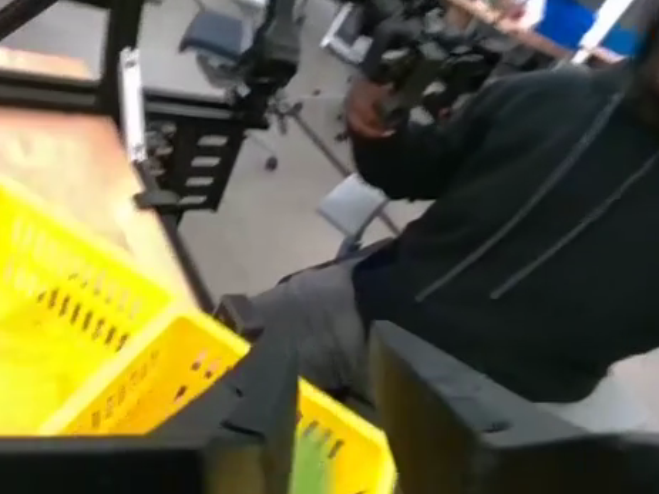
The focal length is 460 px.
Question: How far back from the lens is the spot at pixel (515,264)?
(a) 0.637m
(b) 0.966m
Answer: a

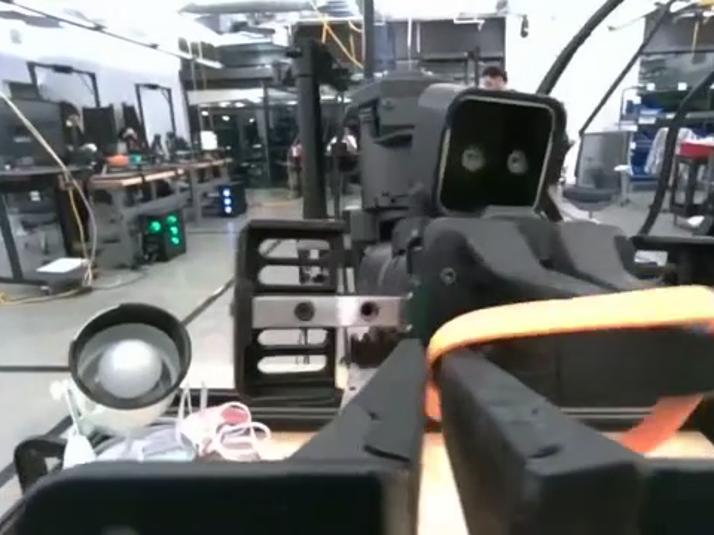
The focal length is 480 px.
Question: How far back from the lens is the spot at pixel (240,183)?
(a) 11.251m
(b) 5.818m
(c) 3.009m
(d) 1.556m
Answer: b

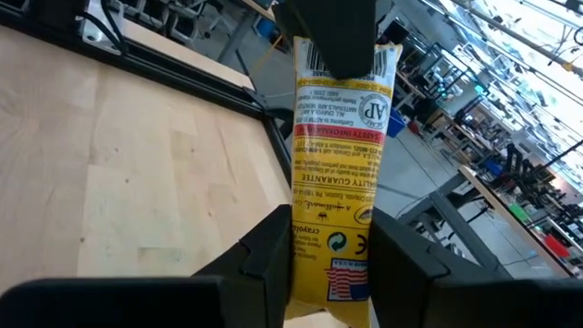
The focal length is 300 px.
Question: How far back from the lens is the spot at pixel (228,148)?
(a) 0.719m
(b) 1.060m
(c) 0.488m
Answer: c

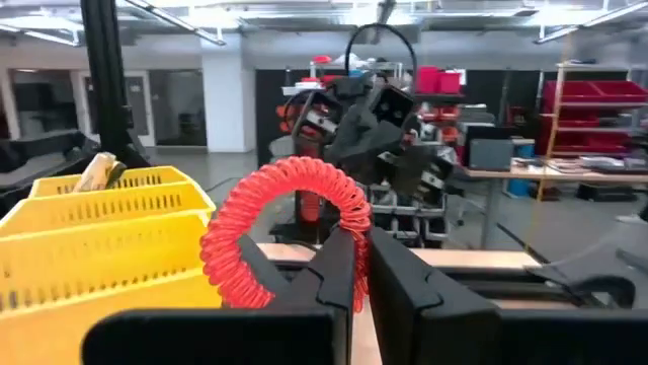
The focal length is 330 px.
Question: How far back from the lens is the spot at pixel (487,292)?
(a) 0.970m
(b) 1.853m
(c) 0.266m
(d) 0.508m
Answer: d

